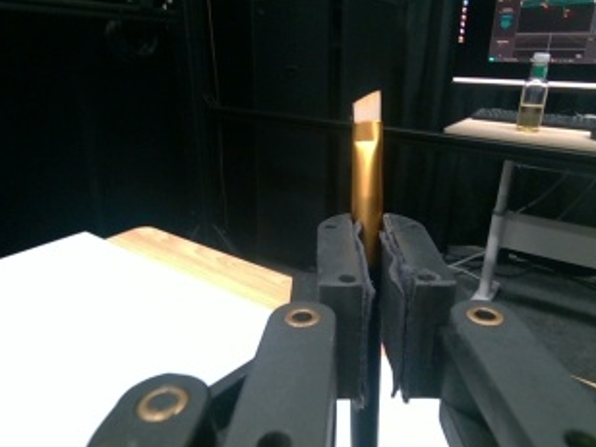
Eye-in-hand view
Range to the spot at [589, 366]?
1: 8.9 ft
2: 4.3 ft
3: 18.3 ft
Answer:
2
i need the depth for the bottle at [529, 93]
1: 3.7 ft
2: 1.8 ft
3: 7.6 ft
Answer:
1
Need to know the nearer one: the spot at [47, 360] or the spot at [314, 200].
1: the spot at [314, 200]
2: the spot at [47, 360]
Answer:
2
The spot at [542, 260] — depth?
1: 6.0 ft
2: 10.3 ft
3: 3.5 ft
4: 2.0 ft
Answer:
1
